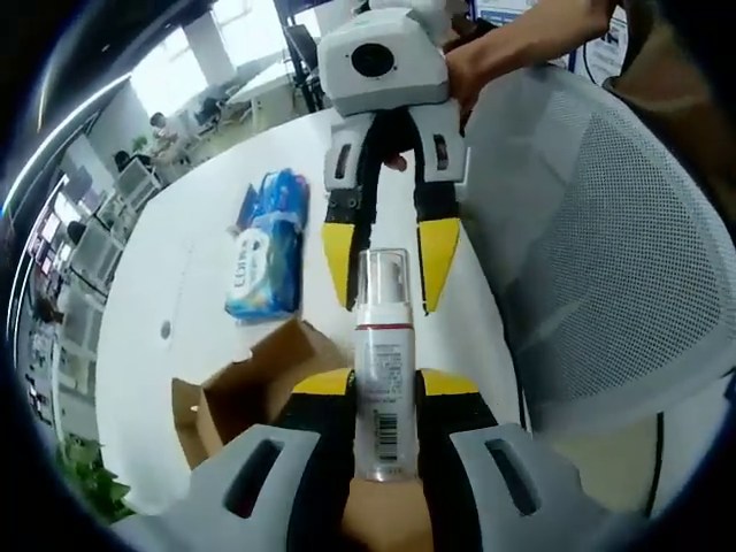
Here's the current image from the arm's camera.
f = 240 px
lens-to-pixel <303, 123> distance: 66 centimeters
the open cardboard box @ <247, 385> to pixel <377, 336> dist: 23 centimeters
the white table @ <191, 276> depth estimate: 40 centimeters
